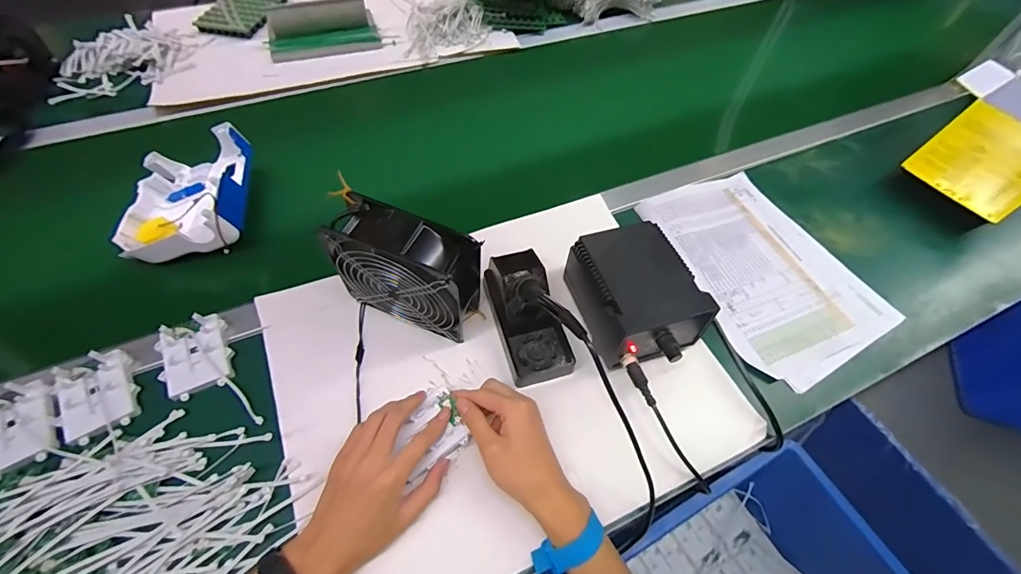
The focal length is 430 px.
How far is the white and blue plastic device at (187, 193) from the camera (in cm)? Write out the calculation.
Edges: (224, 122), (225, 252)
Actual size ~ 17.6 cm
Size in the image = sqrt((225 - 224)**2 + (252 - 122)**2) = 130 px
Distance = focal length * actual size / size in the image = 430 * 17.6 / 130 = 58.2 cm
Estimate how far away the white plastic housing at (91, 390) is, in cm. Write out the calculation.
Edges: (59, 415), (139, 389)
Actual size ~ 8.8 cm
Size in the image = sqrt((139 - 59)**2 + (415 - 389)**2) = 84 px
Distance = focal length * actual size / size in the image = 430 * 8.8 / 84 = 45.0 cm
